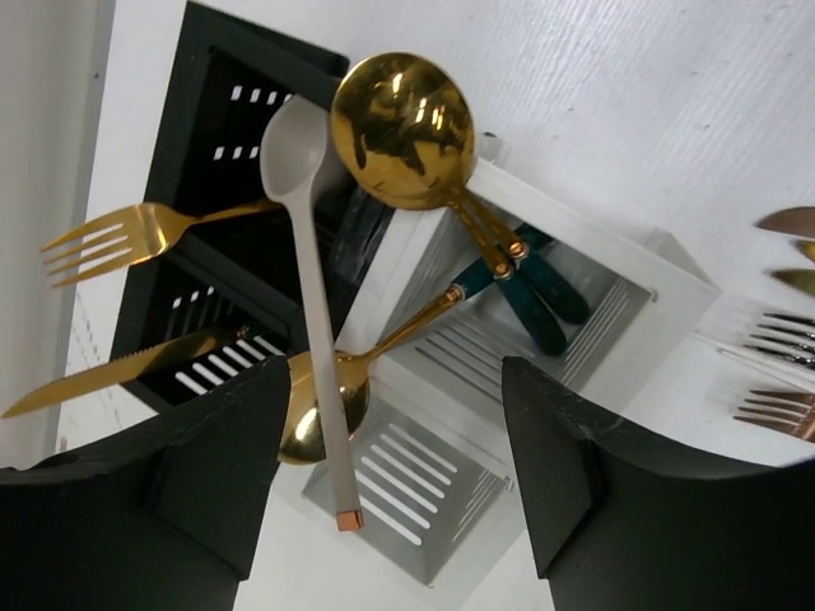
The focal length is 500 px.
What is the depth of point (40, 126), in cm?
37.7
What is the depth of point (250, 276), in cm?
20.9
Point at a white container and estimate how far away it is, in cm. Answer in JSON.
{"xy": [448, 537], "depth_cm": 23.2}
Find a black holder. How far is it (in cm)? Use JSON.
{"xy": [231, 273], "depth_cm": 21.1}
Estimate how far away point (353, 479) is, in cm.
17.4
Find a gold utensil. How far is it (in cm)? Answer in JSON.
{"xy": [140, 229], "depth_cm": 20.4}
